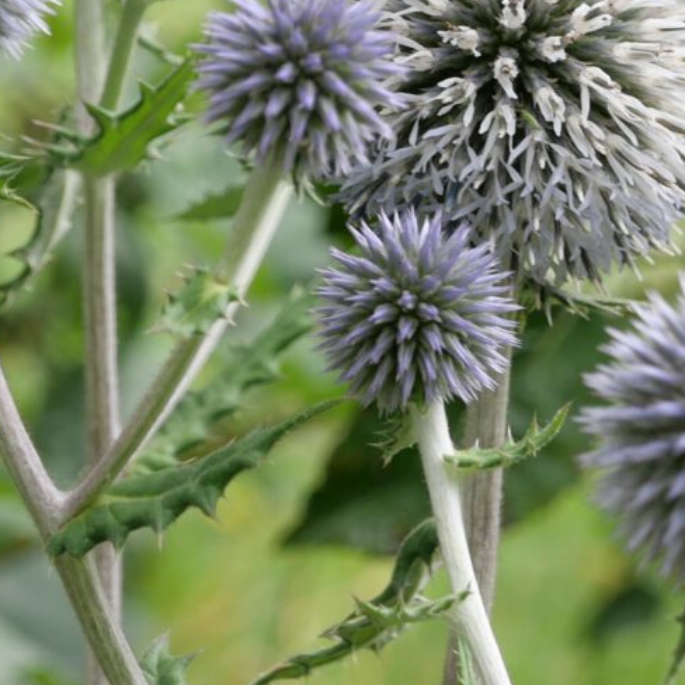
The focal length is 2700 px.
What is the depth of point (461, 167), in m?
0.298
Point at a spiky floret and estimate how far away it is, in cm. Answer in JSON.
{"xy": [542, 51], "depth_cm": 30.2}
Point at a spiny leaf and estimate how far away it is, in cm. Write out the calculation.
Pixel: (173, 489)
Edges: (51, 550), (338, 399)
Size in the image = √((338 - 51)² + (550 - 399)²) = 324 px
Physical size ≈ 3.5 cm
Depth = focal length × physical size / size in the image = 2700 × 3.5 / 324 = 29.2 cm
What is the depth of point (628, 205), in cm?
30.3
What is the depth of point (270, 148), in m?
0.286
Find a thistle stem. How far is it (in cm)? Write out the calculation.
Pixel: (198, 346)
Edges: (72, 518), (284, 173)
Size in the image = √((284 - 72)² + (518 - 173)²) = 405 px
Physical size ≈ 4.4 cm
Depth = focal length × physical size / size in the image = 2700 × 4.4 / 405 = 29.3 cm
